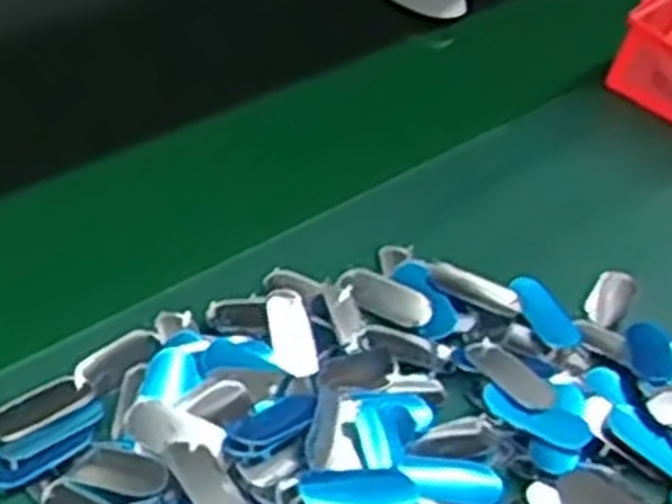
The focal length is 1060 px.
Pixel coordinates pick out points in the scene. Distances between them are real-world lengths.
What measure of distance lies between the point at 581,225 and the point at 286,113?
0.293 meters

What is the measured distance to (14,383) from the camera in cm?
54.5

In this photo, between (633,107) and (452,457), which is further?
(633,107)

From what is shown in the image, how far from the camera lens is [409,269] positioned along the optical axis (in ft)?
2.164

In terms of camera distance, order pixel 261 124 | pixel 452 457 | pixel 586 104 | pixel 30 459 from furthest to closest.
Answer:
pixel 261 124 → pixel 586 104 → pixel 452 457 → pixel 30 459

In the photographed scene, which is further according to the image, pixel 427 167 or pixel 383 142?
pixel 383 142

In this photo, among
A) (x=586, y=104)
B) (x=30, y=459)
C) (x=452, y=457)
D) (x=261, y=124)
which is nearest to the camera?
(x=30, y=459)

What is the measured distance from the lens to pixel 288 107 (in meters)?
0.930

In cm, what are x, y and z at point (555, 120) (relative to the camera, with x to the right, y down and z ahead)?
(15.8, -9.6, 79.5)

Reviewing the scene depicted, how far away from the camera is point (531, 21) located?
2.922ft

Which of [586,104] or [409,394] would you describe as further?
[586,104]

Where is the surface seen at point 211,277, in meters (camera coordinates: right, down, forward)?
(-0.077, 0.015, 0.650)

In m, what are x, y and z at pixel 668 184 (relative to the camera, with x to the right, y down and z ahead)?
(0.239, -0.049, 0.806)

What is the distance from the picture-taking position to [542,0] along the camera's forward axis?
0.887 m

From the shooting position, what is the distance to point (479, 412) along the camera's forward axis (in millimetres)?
593

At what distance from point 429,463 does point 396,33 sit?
547 millimetres

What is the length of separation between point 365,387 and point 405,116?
408 mm

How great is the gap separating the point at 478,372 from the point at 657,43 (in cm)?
35.9

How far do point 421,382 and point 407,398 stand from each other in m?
0.023

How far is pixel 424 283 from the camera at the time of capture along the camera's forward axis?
64.8 centimetres

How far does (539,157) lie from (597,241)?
0.230 ft

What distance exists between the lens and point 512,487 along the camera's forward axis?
21.73 inches

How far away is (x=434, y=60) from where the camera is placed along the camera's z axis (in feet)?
3.002
